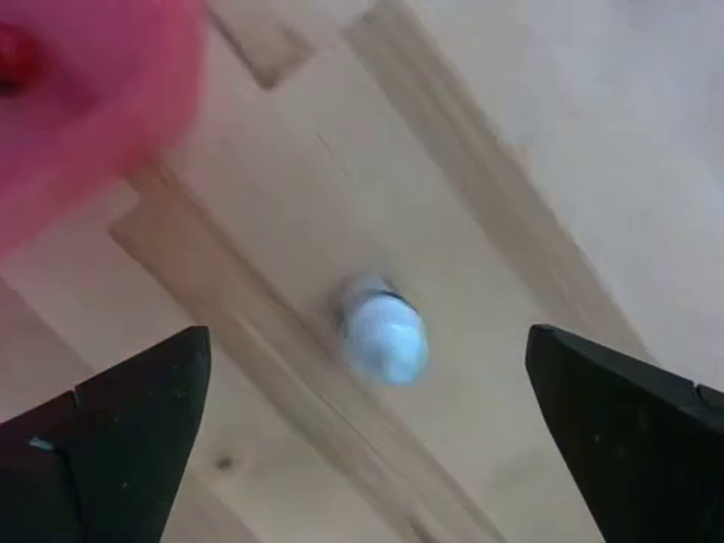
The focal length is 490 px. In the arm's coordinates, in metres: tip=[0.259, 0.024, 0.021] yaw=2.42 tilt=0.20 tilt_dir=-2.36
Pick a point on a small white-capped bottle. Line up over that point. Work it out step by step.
Small white-capped bottle: at (383, 326)
Where the gripper would land: (384, 356)
Offset right in the picture ≈ -0.001 m
Offset up in the picture ≈ 0.009 m
Picture right, in the arm's axes = (cos(yaw), sin(yaw)) = (cos(2.42), sin(2.42)) = (-0.751, 0.661)
Picture up, in the arm's axes = (-sin(yaw), cos(yaw)) = (-0.661, -0.751)
Move = offset right × picture right + offset up × picture up = -0.001 × (-0.751, 0.661) + 0.009 × (-0.661, -0.751) = (-0.005, -0.007) m
Target = tip + move = (0.259, 0.024) + (-0.005, -0.007) = (0.254, 0.017) m
Length of the move = √((-0.005)² + (-0.007)²) = 0.009 m
Lined up already (within 0.02 m)? 0.009 < 0.02, so yes
